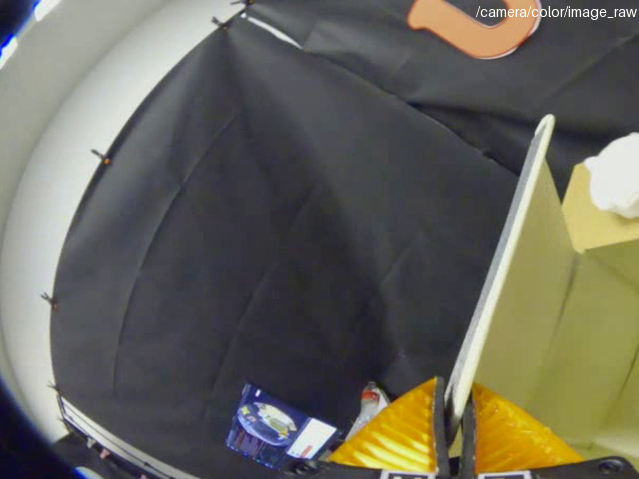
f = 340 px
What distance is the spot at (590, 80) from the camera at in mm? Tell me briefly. 489mm or so.
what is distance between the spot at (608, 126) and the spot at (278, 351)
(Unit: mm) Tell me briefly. Close to 1225mm.
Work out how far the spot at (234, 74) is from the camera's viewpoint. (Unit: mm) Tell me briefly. 1089mm, roughly.
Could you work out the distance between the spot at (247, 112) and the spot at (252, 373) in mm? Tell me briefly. 983mm or so.
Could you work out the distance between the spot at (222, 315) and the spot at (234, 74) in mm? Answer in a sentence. That's roughly 934mm.
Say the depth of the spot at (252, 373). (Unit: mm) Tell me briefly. Around 1086mm.
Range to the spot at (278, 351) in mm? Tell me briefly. 1080mm from the camera.
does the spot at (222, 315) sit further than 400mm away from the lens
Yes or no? yes
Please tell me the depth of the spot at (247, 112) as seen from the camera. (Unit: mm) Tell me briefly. 1079mm, roughly.
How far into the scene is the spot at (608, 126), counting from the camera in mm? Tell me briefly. Estimated at 543mm.
